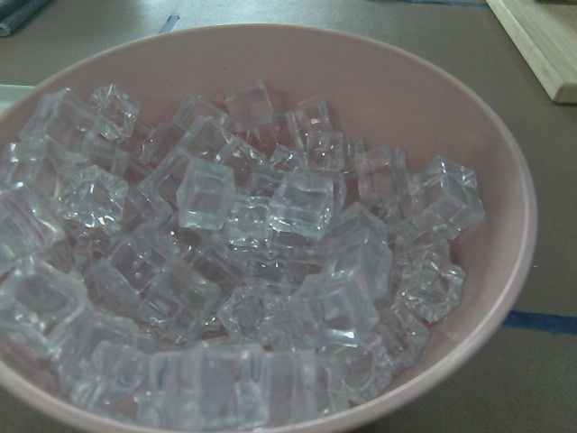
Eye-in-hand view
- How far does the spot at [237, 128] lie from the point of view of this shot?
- 22.9 cm
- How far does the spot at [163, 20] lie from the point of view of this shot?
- 44.6 cm
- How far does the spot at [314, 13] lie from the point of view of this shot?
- 45.5 cm
